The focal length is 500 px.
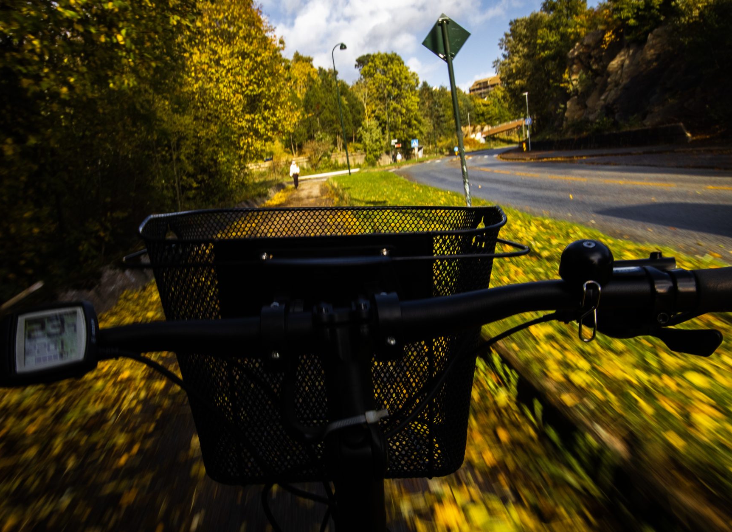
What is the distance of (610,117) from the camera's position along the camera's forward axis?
40474 millimetres

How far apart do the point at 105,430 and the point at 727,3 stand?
107ft

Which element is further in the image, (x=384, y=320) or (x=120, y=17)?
(x=120, y=17)

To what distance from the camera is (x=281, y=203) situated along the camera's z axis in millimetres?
20258

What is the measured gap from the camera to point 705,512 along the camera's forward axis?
2.03 m

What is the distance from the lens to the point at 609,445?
8.19ft

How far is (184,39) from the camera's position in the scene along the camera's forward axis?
9.93 metres

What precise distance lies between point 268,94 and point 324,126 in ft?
186

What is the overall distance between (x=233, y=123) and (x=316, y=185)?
1604 cm

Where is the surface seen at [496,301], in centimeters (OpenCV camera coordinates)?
(26, 8, 108)

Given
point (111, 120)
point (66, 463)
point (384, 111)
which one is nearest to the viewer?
point (66, 463)

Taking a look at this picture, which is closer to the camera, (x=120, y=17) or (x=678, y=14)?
(x=120, y=17)

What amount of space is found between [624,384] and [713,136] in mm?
27695

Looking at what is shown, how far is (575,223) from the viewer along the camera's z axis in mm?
9825

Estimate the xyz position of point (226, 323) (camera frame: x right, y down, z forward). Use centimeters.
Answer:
(-29, 12, 97)

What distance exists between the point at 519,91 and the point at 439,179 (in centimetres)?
3704

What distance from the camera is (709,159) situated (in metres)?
18.3

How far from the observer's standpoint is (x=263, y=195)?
19.7m

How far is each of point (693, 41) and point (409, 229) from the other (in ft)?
108

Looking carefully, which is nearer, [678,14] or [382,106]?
[678,14]

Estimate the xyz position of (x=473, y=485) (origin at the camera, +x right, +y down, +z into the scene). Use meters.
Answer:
(0.55, 1.15, 2.67)

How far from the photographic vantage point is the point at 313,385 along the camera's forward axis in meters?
1.39

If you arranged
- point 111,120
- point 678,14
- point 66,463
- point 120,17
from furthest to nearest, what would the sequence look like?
point 678,14, point 111,120, point 120,17, point 66,463
